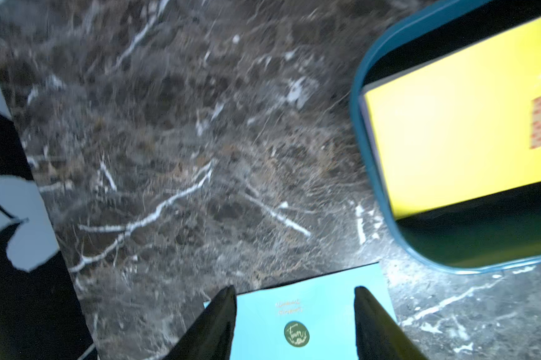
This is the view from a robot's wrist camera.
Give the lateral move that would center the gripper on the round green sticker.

0.3 in right

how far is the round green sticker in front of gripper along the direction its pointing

3.2 in

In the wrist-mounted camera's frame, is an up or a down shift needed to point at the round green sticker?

Down

